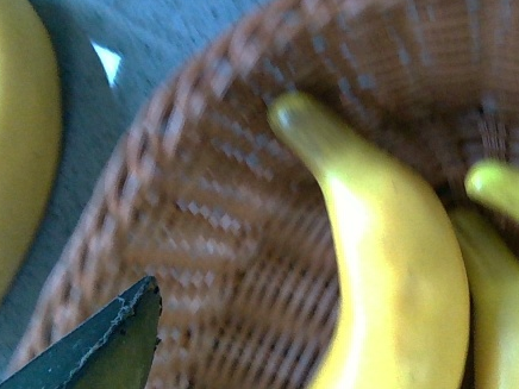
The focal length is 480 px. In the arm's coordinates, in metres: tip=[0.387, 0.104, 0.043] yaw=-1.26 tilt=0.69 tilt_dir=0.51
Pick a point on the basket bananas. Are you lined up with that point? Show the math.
Basket bananas: pixel (395, 312)
Where the gripper would land, going straight down: (364, 284)
Offset right in the image ~ 0.008 m
Offset up in the image ~ -0.008 m
Image right, in the arm's axes = (cos(yaw), sin(yaw)) = (cos(-1.26), sin(-1.26)) = (0.306, -0.952)
Image up, in the arm's axes = (-sin(yaw), cos(yaw)) = (0.952, 0.306)
Move = offset right * image right + offset up * image up = 0.008 * (0.306, -0.952) + (-0.008) * (0.952, 0.306) = (-0.005, -0.010) m
Target = tip + move = (0.387, 0.104) + (-0.005, -0.010) = (0.382, 0.094) m
Distance to move = sqrt((-0.005)**2 + (-0.010)**2) = 0.011 m
Lined up (within 0.02 m)? 0.011 < 0.02, so yes
